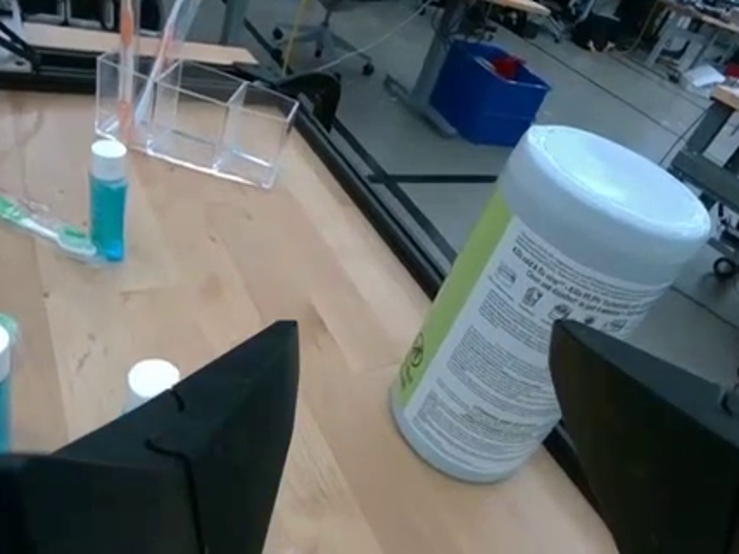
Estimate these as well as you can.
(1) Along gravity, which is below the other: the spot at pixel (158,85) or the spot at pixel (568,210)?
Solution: the spot at pixel (158,85)
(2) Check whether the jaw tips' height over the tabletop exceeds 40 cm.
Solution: no
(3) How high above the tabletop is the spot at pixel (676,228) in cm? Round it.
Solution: 21 cm
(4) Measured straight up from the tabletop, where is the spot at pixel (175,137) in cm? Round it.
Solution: 2 cm
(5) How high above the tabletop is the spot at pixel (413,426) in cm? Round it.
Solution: 2 cm
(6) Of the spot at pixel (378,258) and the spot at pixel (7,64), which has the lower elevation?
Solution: the spot at pixel (378,258)
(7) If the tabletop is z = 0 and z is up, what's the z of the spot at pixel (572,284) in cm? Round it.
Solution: 17 cm
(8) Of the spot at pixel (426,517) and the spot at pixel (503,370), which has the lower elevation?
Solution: the spot at pixel (426,517)
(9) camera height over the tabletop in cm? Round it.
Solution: 31 cm
